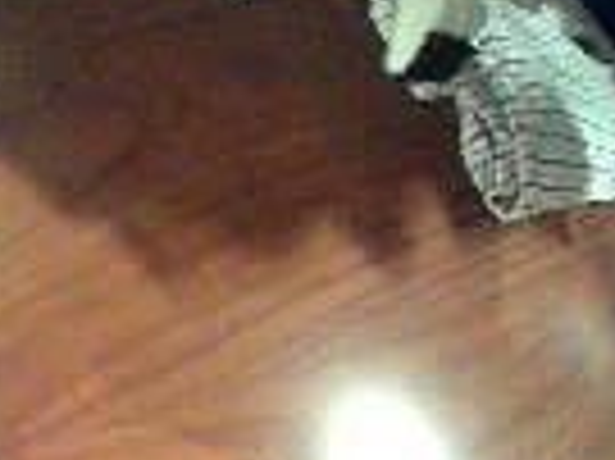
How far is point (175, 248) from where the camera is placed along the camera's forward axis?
0.282 ft

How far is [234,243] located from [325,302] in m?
0.028

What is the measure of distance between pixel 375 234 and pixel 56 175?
85 millimetres

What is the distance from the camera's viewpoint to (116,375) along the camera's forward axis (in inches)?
3.10

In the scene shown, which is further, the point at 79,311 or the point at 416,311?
the point at 416,311

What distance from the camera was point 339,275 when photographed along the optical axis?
0.096 metres

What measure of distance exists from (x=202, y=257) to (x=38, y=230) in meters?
0.046

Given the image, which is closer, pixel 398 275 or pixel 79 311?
pixel 79 311

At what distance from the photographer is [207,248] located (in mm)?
88

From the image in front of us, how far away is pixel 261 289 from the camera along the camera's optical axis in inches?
3.57

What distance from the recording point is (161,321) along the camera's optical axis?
8.3cm

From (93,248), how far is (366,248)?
7.1 cm

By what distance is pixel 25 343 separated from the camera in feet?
0.237

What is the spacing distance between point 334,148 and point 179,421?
85 millimetres

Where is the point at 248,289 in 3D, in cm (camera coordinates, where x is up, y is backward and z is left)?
(-1.5, -9.0, 1.5)

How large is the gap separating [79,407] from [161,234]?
5.7 centimetres

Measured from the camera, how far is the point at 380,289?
0.099m

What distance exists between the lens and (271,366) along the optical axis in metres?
0.090

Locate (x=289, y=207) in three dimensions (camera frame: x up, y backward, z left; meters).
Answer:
(0.006, -0.094, 0.004)

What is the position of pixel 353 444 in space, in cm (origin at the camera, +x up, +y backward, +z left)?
(-5.9, -9.5, -1.9)
